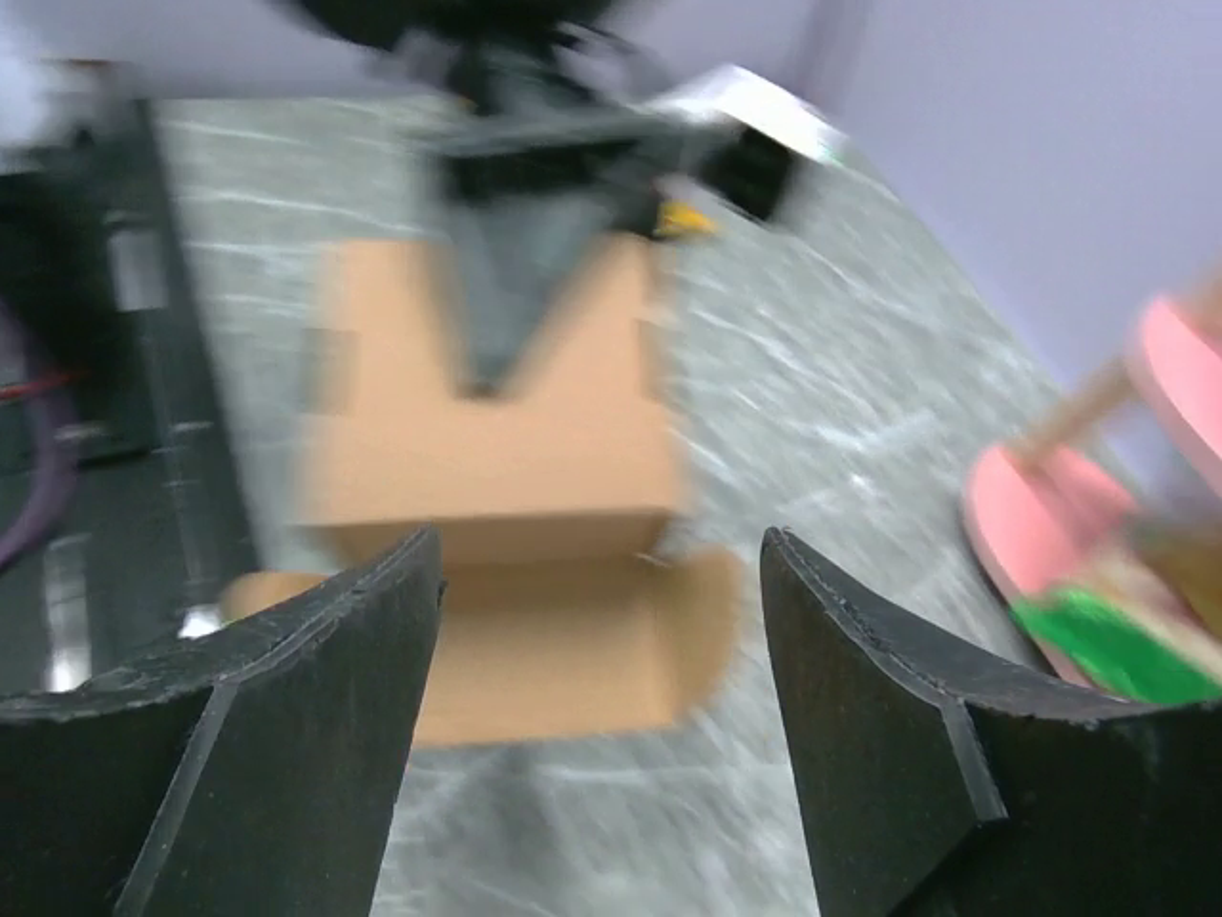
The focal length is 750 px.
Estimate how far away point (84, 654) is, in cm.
37.1
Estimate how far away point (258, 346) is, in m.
0.501
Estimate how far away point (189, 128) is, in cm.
59.5
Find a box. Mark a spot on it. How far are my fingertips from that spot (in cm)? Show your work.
Where the fingertips would meet: at (598, 548), depth ≈ 14.9 cm
Box: at (548, 486), depth ≈ 22.0 cm
Forward = object depth − fingertip depth = 22.0 − 14.9 = 7.1 cm
Right of the fingertips ≈ -1.7 cm
Down from the fingertips ≈ -0.9 cm
Distance = √(forward² + right² + down²) = √(7.1² + (-1.7)² + (-0.9)²) = 7.4 cm
